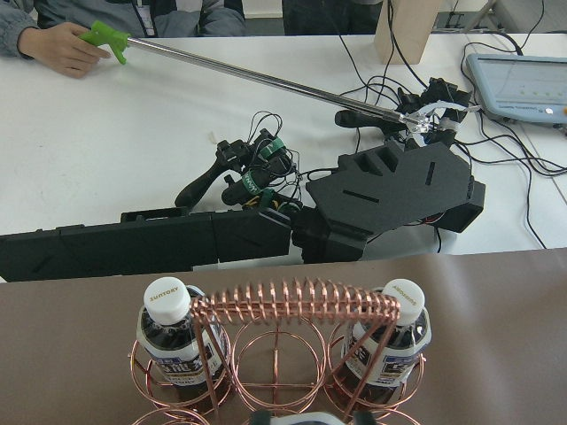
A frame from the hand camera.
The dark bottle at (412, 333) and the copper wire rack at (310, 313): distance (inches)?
about 6.3 in
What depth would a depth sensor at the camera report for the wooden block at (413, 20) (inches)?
about 35.3 in
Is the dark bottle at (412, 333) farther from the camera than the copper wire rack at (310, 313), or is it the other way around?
the dark bottle
